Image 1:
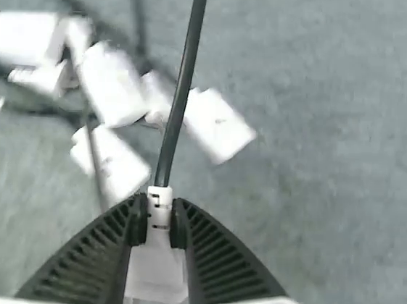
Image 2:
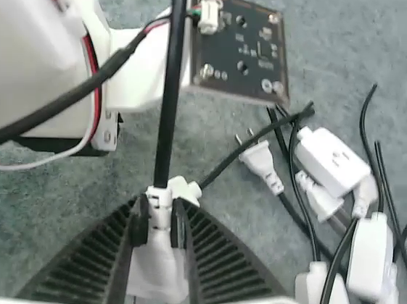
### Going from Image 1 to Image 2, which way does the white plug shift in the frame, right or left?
Right.

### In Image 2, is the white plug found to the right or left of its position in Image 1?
Right.

